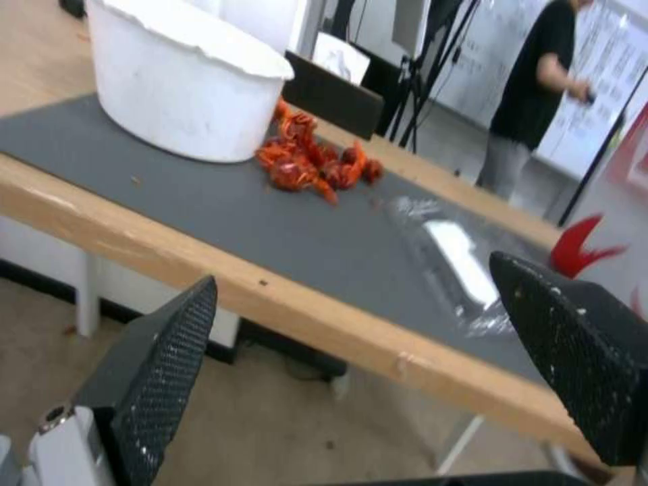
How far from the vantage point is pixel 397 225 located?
444mm

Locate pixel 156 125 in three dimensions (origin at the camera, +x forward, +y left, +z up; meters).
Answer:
(0.316, 0.164, 0.088)

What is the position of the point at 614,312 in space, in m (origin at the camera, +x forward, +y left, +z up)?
(0.077, -0.068, -0.012)

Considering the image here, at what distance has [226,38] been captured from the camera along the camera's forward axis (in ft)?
1.537

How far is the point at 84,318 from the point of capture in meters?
1.029

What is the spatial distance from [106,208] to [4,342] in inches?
42.47

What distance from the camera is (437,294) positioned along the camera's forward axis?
356mm

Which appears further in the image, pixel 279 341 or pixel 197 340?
pixel 279 341

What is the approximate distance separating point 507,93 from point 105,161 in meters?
2.199

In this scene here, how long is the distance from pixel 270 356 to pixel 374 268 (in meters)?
1.019

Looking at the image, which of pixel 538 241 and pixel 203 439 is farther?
pixel 203 439

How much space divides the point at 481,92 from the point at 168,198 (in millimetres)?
2676

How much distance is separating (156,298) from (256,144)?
88.7 centimetres

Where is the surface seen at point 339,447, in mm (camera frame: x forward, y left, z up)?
(1130, -49, -517)

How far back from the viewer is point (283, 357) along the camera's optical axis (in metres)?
1.300

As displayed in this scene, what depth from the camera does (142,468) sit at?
0.076 metres

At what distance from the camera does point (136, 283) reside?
3.559ft

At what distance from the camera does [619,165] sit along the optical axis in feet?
1.735

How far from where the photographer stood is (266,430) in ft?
3.516

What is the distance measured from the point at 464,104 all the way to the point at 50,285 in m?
2.592

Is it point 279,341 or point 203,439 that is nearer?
point 203,439

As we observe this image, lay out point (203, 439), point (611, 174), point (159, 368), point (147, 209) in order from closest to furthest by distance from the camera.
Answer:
1. point (159, 368)
2. point (147, 209)
3. point (611, 174)
4. point (203, 439)

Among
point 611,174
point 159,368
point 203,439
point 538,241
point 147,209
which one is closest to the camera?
point 159,368
